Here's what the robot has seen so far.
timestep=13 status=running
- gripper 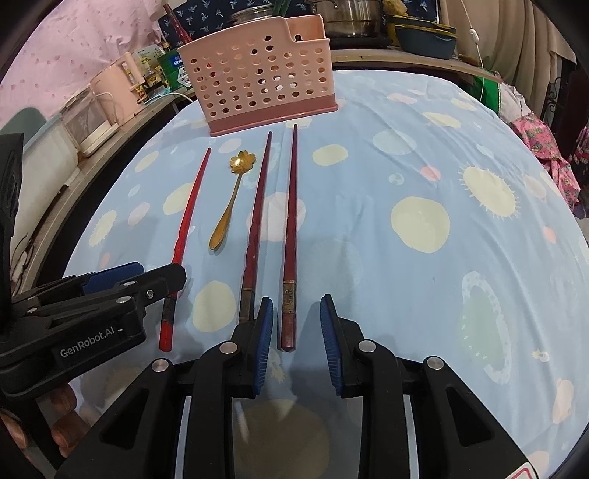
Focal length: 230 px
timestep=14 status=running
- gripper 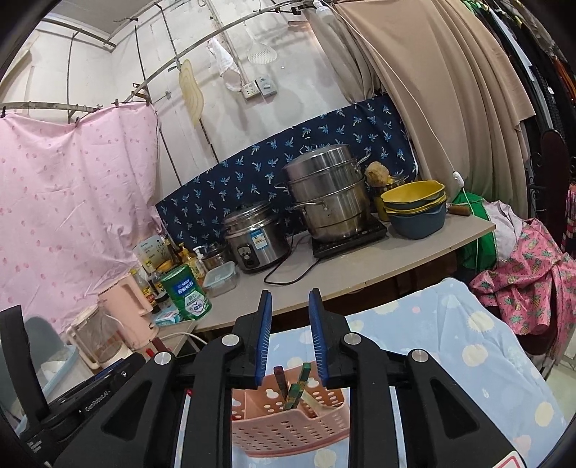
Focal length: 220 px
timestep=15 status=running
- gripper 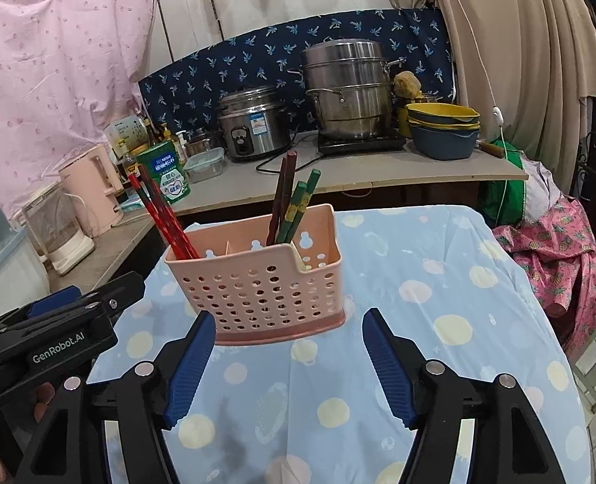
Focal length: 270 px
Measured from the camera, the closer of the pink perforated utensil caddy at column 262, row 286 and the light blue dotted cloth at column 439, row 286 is the pink perforated utensil caddy.
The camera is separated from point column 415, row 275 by 38 centimeters.
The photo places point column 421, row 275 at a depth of 38 centimeters.
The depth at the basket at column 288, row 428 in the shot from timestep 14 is 20 centimeters.
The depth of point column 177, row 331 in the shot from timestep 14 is 64 centimeters.
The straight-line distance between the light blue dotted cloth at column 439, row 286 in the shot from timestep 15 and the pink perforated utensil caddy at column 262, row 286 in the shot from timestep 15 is 26 centimeters.
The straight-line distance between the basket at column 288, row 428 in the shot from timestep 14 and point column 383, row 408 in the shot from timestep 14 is 24 centimeters.
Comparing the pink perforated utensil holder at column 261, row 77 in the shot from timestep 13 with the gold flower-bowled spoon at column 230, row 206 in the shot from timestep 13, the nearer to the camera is the gold flower-bowled spoon.
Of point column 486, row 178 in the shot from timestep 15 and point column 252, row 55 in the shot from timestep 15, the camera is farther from point column 252, row 55 in the shot from timestep 15.
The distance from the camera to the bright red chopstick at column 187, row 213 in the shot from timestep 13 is 19 centimeters.
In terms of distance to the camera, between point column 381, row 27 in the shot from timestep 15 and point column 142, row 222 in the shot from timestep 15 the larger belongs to point column 381, row 27 in the shot from timestep 15.
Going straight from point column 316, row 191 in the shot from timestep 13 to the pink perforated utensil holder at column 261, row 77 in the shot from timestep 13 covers 18 centimeters.
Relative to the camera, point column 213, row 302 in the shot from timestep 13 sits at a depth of 14 centimeters.
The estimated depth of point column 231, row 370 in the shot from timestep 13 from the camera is 7 centimeters.
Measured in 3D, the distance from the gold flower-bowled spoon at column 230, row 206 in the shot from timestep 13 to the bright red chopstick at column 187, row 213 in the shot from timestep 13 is 4 centimeters.
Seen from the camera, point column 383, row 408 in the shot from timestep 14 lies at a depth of 4 centimeters.
